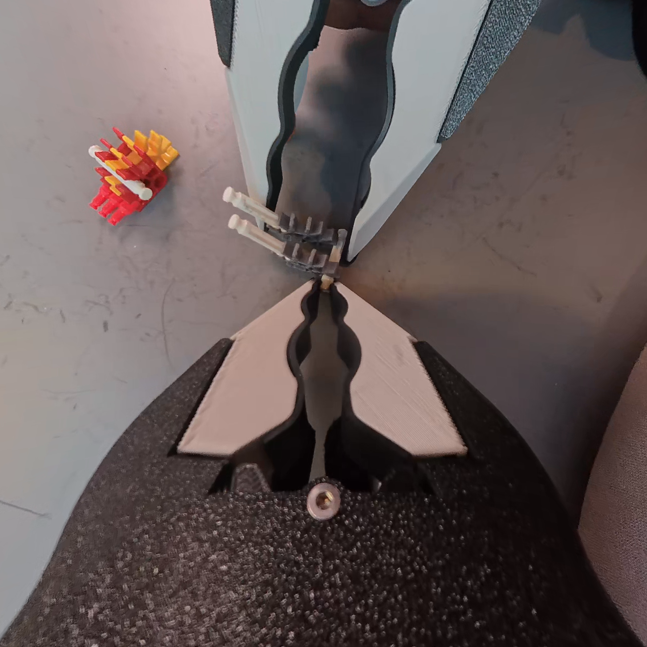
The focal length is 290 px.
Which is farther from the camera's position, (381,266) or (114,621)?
(381,266)

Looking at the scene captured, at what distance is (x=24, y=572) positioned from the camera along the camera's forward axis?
5.67 inches

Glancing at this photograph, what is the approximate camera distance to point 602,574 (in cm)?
12.6

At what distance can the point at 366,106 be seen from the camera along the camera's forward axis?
0.524ft

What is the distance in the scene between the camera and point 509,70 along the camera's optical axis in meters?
0.16

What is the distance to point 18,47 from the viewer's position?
0.16 metres

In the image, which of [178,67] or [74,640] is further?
[178,67]

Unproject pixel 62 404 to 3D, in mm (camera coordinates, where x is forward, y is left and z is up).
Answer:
(149, 129, -40)

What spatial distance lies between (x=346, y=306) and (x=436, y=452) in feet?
0.21

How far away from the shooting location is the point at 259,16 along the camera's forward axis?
3.60 inches

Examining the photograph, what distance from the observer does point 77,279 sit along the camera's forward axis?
0.15 meters

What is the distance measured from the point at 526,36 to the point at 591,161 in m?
0.08

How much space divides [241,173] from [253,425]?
0.454 ft

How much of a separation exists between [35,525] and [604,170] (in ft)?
1.15

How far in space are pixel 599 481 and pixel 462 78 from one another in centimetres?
18.4

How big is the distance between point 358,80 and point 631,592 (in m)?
0.27

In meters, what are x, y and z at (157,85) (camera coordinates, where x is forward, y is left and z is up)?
(0.157, 0.090, 0.129)

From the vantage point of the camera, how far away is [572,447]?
0.503 feet

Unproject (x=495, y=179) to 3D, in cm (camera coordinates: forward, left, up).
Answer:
(16.0, -9.7, 8.1)

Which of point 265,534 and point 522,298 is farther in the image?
point 522,298

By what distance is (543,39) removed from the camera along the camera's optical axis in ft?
0.54
